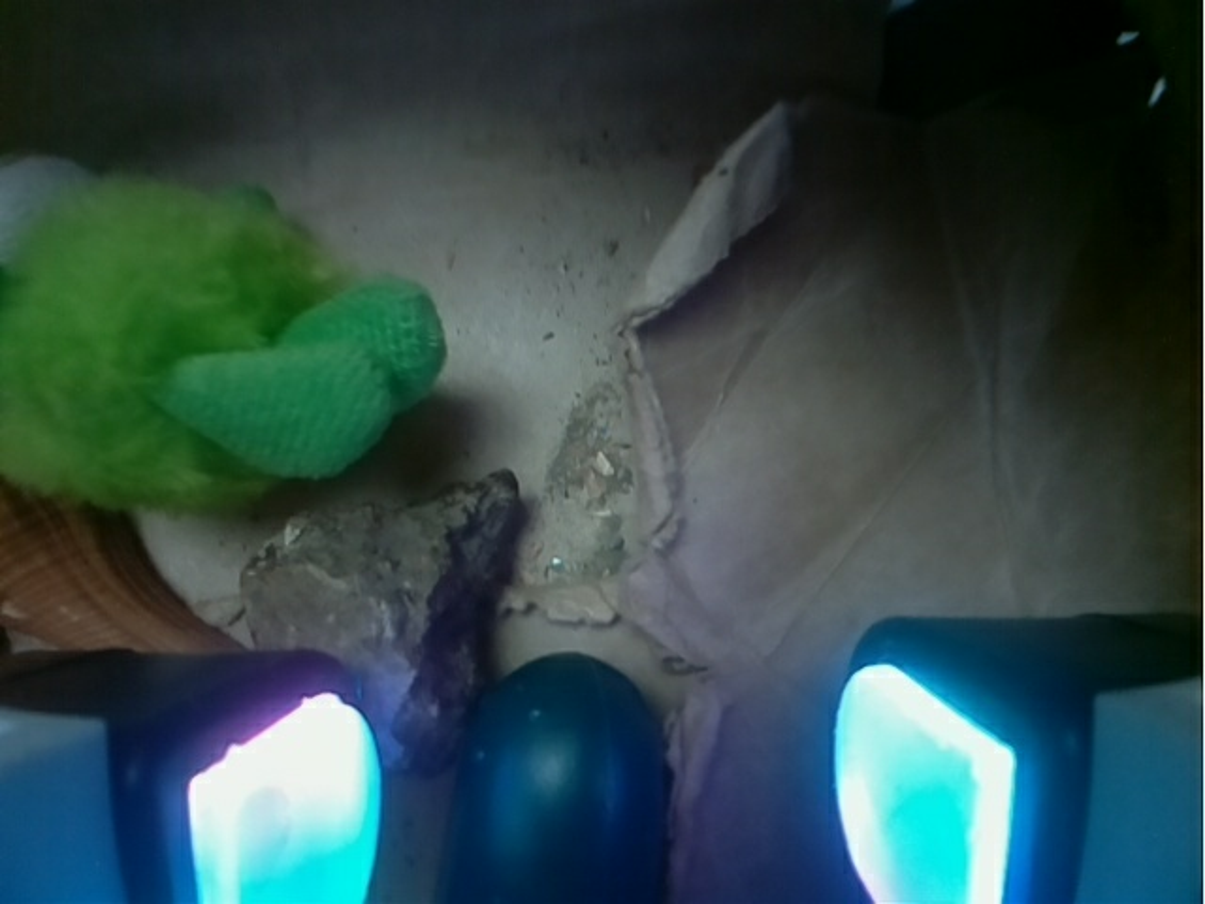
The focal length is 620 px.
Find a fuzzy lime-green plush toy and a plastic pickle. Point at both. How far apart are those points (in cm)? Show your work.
Fuzzy lime-green plush toy: pixel (181, 377), depth ≈ 5.9 cm
Plastic pickle: pixel (554, 782), depth ≈ 6.4 cm
Gap in the image plane ≈ 5.6 cm
Depth gap = 6.4 − 5.9 = 0.5 cm
Straight-line distance = √(gap in the image plane² + depth gap²) = √(5.6² + 0.5²) = 5.6 cm
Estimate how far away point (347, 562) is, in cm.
6.7
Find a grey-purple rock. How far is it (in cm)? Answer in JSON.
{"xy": [385, 596], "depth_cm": 6.6}
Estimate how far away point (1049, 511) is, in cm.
8.2
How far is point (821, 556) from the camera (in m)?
0.085
